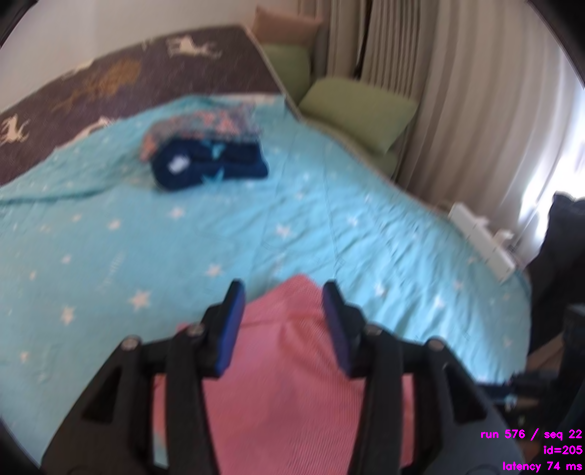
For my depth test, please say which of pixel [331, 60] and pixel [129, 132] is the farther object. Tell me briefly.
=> Farther: pixel [331, 60]
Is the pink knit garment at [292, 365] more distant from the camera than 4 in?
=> Yes
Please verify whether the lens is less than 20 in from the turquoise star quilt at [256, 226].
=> Yes
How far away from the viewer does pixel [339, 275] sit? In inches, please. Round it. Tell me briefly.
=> Its depth is about 9 in.
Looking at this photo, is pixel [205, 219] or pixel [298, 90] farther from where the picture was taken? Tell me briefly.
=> My answer is pixel [298, 90].
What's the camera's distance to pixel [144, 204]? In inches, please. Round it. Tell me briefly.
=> Its depth is about 12 in.
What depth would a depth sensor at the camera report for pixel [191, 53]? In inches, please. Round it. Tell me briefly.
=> I'd estimate 26 in.
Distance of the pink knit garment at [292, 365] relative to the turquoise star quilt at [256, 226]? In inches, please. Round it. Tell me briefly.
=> About 7 in apart.
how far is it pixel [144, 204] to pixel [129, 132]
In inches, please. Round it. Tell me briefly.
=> I'd say 16 in.
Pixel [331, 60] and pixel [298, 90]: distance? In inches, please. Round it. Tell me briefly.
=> I get 11 in.
